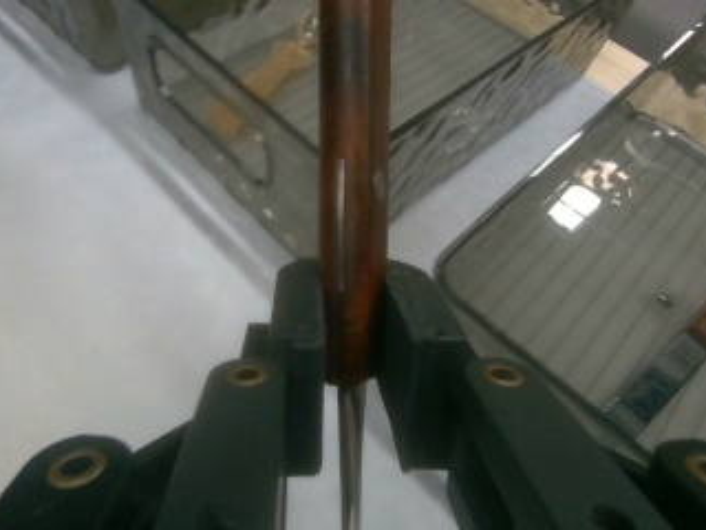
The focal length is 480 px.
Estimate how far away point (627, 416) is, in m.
0.201
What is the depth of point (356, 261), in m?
0.089
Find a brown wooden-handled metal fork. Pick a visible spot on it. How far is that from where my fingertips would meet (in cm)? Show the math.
Where the fingertips would meet: at (343, 302), depth ≈ 11.2 cm
Brown wooden-handled metal fork: at (351, 166), depth ≈ 8.7 cm
Ahead = object depth − fingertip depth = 8.7 − 11.2 = -2.5 cm
Right of the fingertips ≈ -0.1 cm
Down from the fingertips ≈ -2.6 cm
Total distance = √(ahead² + right² + down²) = √((-2.5)² + (-0.1)² + (-2.6)²) = 3.6 cm
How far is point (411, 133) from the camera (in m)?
0.175
